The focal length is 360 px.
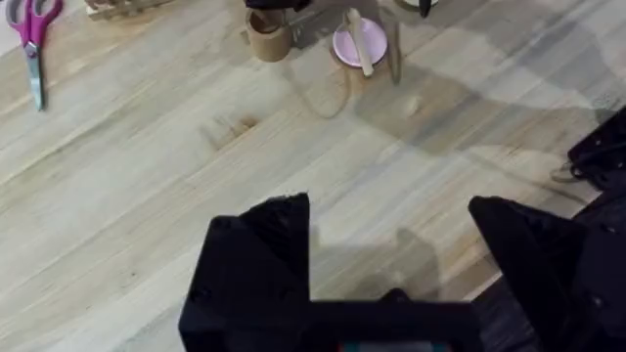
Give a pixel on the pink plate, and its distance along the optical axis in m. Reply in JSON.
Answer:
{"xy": [344, 45], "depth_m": 0.523}

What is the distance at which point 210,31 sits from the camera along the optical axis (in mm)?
539

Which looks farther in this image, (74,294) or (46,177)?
(46,177)

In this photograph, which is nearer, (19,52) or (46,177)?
(46,177)

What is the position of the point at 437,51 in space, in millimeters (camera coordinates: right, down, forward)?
(189, -190, 527)

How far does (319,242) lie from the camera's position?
0.469m

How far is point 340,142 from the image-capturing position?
0.499 metres

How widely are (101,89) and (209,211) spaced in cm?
24.7

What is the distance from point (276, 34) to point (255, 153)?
6.29 inches

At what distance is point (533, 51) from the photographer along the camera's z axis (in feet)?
1.725

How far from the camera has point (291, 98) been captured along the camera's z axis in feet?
1.685

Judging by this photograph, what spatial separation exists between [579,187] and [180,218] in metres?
0.540

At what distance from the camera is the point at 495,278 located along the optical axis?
457mm

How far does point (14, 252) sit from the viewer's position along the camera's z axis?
0.470 metres

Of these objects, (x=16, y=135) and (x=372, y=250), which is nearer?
(x=372, y=250)

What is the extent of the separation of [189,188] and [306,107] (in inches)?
7.84

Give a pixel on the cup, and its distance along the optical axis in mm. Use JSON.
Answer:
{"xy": [265, 36], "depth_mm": 471}

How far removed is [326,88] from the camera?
0.516 metres

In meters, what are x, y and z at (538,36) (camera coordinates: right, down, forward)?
(0.341, -0.213, 0.531)
